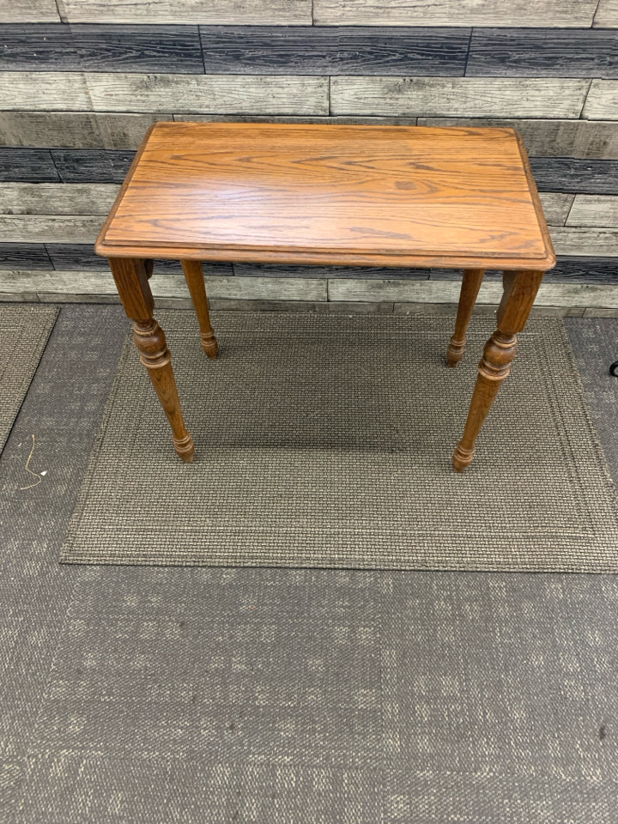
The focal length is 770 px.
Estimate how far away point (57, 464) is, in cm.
145.3
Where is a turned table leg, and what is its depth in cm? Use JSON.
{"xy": [151, 343], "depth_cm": 120.7}
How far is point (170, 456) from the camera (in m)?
1.459
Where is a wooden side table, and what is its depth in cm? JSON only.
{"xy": [329, 222], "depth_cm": 109.0}
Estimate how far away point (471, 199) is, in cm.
111.7
